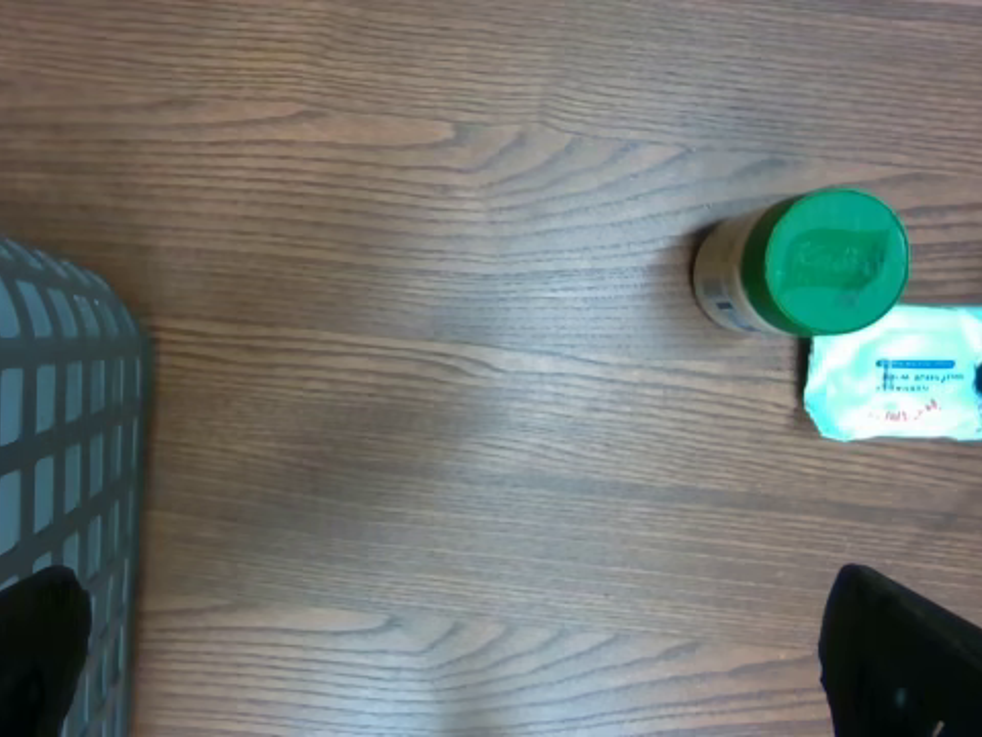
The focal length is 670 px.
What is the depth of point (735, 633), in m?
0.394
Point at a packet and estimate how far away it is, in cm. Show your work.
Location: (890, 375)
Edges: (923, 308), (923, 437)
Size in the image = 437 − 308 = 129 px
True size ≈ 7.3 cm
Depth = focal length × true size ÷ size in the image = 670 × 7.3 ÷ 129 = 37.9 cm
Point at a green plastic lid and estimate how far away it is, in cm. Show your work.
Location: (827, 252)
Edges: (743, 262), (907, 262)
Size in the image = 907 − 743 = 164 px
True size ≈ 6.9 cm
Depth = focal length × true size ÷ size in the image = 670 × 6.9 ÷ 164 = 28.2 cm
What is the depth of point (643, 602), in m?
0.393
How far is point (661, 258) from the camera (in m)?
0.377
